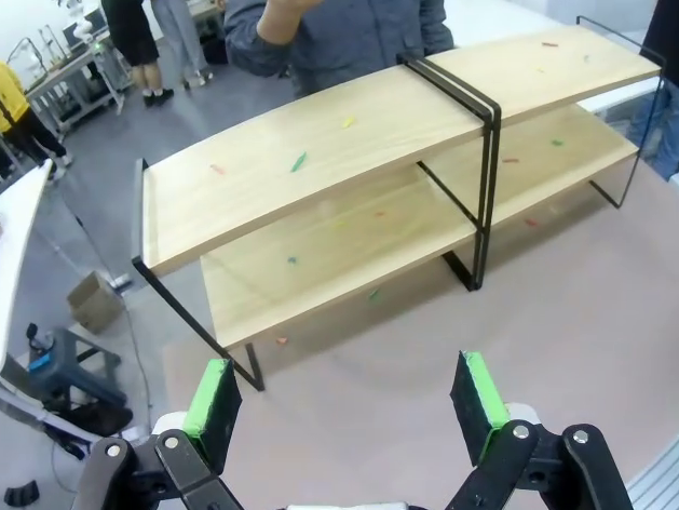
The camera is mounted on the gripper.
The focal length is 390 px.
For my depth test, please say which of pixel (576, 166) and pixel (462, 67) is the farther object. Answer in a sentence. That's pixel (576, 166).
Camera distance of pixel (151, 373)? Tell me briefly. Looks like 63.8 inches.
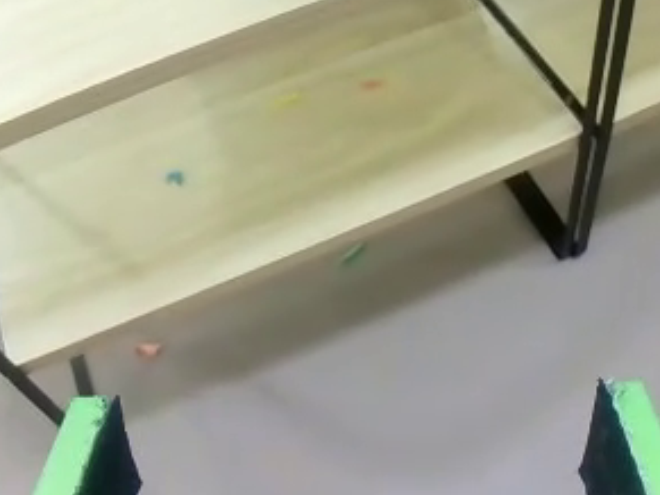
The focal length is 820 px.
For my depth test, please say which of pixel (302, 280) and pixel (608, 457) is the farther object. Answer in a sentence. That's pixel (302, 280).
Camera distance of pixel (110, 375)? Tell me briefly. Looks like 25.3 inches.
